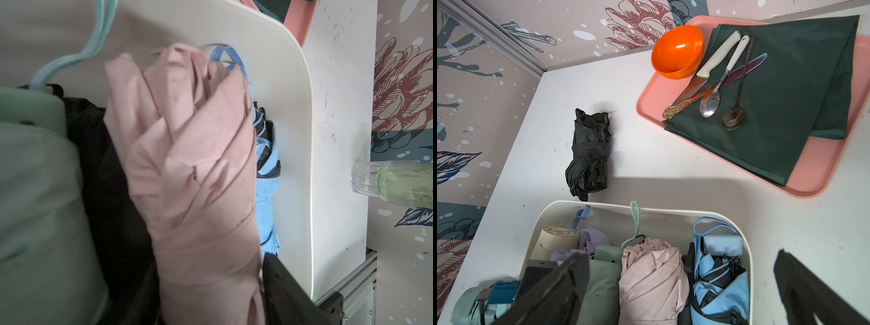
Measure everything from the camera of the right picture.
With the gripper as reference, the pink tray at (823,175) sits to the right.
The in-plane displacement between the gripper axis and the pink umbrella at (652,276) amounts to 3.1 cm to the left and 12.7 cm down.
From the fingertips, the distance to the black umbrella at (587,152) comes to 36.2 cm.
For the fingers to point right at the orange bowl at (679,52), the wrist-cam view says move up.
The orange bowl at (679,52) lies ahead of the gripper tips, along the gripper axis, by 40.1 cm.
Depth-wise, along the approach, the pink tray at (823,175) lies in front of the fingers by 17.3 cm.
